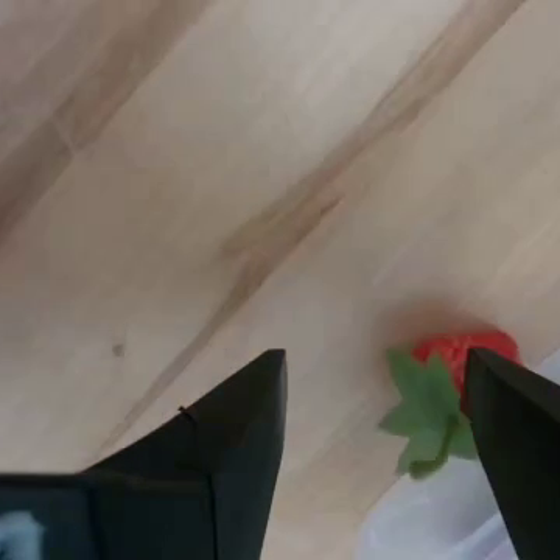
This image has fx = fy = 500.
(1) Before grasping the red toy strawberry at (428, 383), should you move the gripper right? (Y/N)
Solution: Y
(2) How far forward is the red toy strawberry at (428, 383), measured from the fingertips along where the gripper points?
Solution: ~2.4 cm
